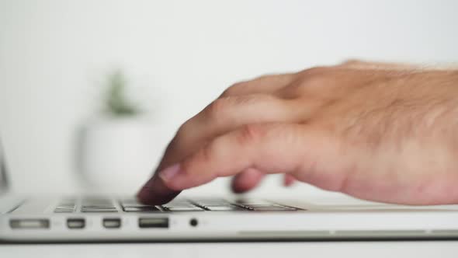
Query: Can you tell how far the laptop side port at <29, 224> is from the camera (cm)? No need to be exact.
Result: approx. 37cm
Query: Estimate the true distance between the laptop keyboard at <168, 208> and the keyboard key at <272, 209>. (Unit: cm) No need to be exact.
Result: approx. 4cm
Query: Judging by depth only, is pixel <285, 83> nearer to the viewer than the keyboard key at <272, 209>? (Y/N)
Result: N
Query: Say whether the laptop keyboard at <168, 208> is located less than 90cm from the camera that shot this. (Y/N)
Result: Y
